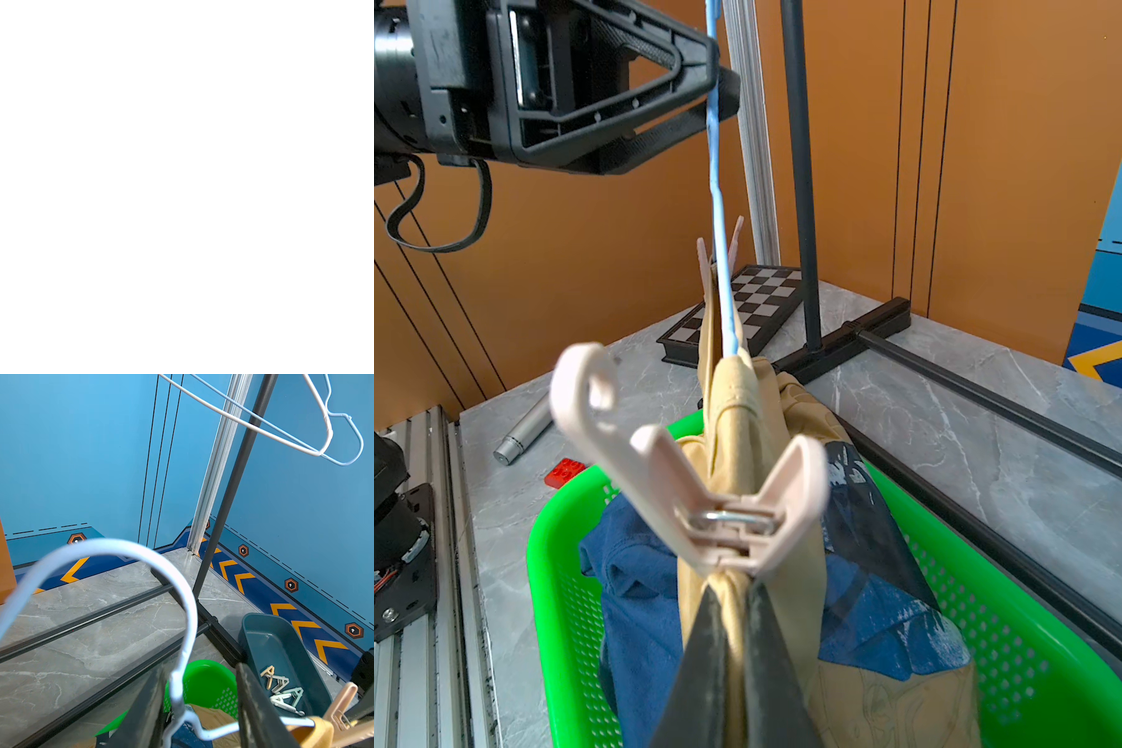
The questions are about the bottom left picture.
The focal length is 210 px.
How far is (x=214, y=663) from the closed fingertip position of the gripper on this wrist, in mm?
339

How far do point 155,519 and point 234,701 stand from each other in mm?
539

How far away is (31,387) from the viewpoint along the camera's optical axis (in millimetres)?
364

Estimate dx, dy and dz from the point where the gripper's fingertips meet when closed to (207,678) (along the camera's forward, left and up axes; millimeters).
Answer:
(306, -32, -160)

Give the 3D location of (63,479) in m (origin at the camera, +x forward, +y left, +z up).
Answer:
(0.470, 0.263, 0.166)

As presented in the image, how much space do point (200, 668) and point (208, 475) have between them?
0.607m

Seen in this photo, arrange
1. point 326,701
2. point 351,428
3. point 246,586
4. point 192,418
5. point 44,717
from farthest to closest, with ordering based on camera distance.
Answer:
point 246,586 > point 192,418 > point 351,428 > point 326,701 > point 44,717

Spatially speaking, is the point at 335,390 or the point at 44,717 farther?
the point at 335,390

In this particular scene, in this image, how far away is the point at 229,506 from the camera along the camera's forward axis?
1.451ft

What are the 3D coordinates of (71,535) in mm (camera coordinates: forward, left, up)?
(550, 288, 61)

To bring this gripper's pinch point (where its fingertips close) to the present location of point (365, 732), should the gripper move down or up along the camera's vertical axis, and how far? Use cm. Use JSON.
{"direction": "down", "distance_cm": 7.4}

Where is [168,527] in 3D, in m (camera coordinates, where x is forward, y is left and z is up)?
(0.781, 0.068, 0.115)

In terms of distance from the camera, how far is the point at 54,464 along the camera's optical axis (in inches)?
17.52

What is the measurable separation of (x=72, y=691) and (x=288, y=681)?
0.468 metres

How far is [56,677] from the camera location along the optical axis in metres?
0.419

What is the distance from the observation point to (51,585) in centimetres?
58.1

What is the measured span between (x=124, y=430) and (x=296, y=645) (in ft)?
2.194

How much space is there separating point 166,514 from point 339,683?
0.707 metres

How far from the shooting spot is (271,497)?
641mm

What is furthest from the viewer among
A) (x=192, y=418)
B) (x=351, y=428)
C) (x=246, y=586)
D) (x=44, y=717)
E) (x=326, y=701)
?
(x=246, y=586)

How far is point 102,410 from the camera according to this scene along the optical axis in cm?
44.7

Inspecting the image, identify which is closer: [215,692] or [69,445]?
[215,692]

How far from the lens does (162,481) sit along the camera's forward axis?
65.0cm

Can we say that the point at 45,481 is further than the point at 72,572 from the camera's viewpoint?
No

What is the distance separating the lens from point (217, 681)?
398mm

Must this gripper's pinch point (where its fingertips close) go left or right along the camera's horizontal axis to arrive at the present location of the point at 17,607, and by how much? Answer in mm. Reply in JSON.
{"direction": "left", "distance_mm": 69}

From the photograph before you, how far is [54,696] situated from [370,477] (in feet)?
2.578
